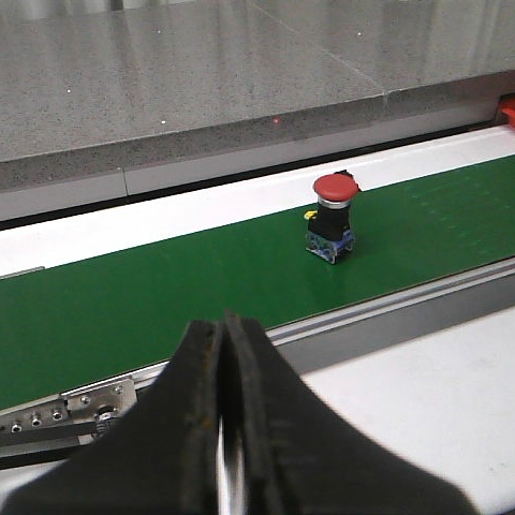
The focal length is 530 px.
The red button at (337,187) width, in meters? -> 0.038 m.
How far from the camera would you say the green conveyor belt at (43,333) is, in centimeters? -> 43.7 cm.
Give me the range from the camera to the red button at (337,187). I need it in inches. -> 18.2 in.
